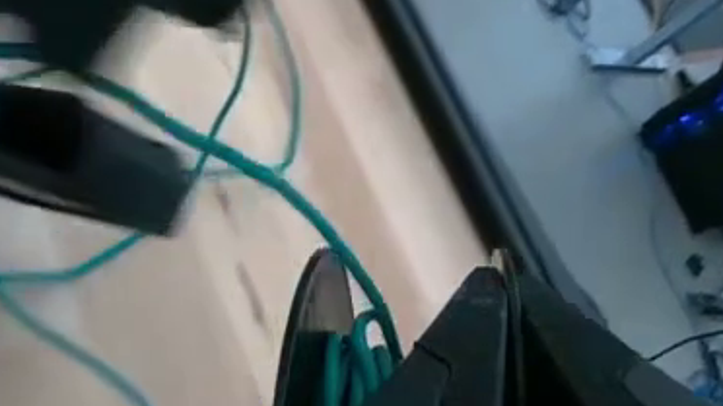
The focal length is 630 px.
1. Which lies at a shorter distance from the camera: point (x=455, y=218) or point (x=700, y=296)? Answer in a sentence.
Point (x=455, y=218) sits closer.
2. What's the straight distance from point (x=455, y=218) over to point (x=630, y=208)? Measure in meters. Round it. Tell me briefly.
approx 1.8 m
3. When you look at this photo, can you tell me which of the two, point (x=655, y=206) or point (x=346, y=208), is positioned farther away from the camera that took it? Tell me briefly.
Probably point (x=655, y=206).
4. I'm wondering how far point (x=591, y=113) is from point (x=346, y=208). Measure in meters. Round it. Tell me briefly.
About 2.0 m, straight-line.
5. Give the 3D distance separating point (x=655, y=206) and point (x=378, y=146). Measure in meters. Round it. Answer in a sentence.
They're about 2.0 m apart.
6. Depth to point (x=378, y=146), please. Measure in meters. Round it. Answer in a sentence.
Point (x=378, y=146) sits about 0.3 m away.
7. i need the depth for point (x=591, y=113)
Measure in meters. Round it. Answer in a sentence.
The camera is 2.1 m from point (x=591, y=113).
